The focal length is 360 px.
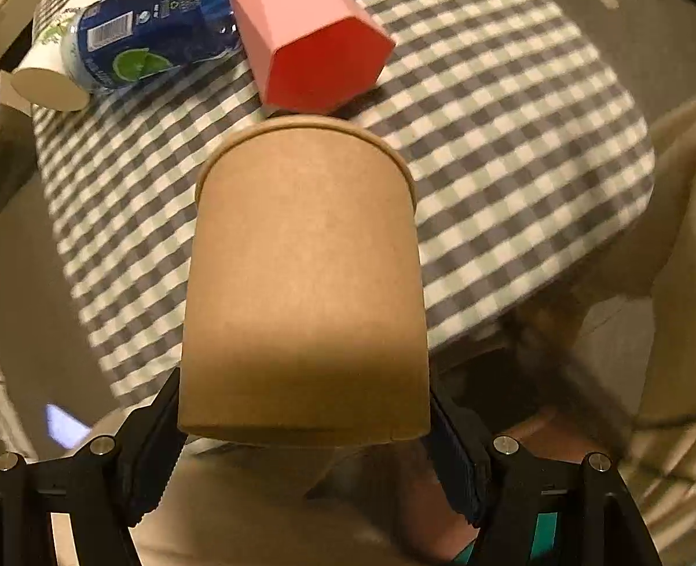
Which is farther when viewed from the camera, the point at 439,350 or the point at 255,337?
the point at 439,350

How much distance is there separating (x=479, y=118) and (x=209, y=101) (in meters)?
0.16

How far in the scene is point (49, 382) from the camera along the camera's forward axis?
444 mm

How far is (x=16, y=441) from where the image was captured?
455mm

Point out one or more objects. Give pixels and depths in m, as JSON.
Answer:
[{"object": "checkered desk", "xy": [519, 129], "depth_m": 0.162}, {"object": "brown paper cup", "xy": [305, 285], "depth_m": 0.081}]

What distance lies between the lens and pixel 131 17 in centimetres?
12.6

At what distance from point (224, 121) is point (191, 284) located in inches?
5.21

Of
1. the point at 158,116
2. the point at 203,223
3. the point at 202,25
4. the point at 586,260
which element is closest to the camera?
the point at 203,223

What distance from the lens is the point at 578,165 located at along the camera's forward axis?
158 mm

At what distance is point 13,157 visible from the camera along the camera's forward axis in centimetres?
40.6

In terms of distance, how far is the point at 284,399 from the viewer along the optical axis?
7.2 centimetres

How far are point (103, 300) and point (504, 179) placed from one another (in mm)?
250

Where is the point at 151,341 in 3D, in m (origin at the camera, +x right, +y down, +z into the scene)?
(-0.117, 0.036, 0.189)

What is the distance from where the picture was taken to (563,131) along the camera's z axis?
0.16 m

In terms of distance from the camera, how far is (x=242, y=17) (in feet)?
0.45

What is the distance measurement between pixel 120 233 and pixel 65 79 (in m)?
0.12

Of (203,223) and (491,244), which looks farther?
(491,244)

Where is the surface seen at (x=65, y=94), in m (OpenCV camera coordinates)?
(-0.200, -0.140, 0.171)
